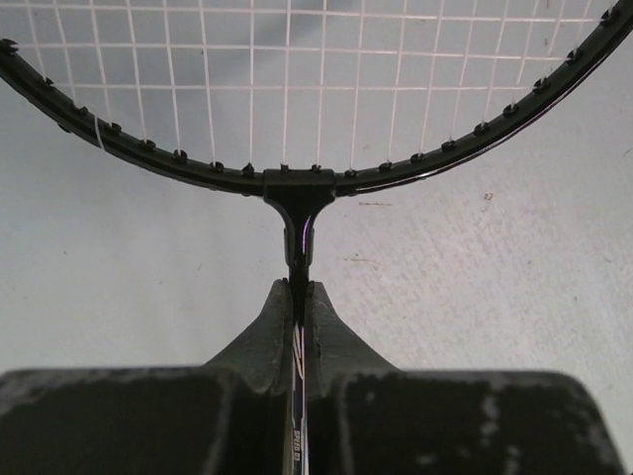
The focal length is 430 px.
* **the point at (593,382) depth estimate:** 26.5 centimetres.
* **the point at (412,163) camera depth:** 12.2 centimetres.
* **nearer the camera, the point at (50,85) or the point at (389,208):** The point at (50,85).
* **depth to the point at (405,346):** 23.2 centimetres.
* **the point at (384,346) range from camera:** 23.0 centimetres.
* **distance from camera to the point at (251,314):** 21.0 centimetres.
